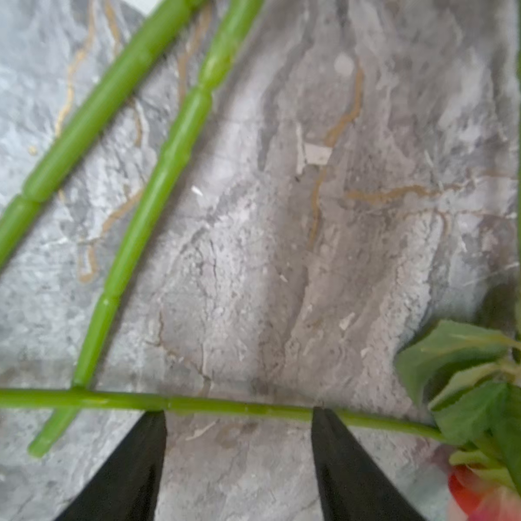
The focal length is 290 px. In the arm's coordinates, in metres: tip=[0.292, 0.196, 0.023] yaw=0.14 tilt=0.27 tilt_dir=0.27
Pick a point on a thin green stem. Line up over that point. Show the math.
Thin green stem: pixel (157, 33)
Where the gripper would land: (231, 384)
Offset right in the image ≈ -0.016 m
Offset up in the image ≈ 0.099 m
Image right, in the arm's axes = (cos(yaw), sin(yaw)) = (cos(0.14), sin(0.14)) = (0.990, 0.140)
Image up, in the arm's axes = (-sin(yaw), cos(yaw)) = (-0.140, 0.990)
Move = offset right * image right + offset up * image up = -0.016 * (0.990, 0.140) + 0.099 * (-0.140, 0.990) = (-0.030, 0.096) m
New position = tip + move = (0.292, 0.196) + (-0.030, 0.096) = (0.262, 0.292) m
Distance to move = sqrt((-0.030)^2 + 0.096^2) = 0.101 m
Lined up before the move (within 0.02 m)? 0.101 >= 0.02, so no
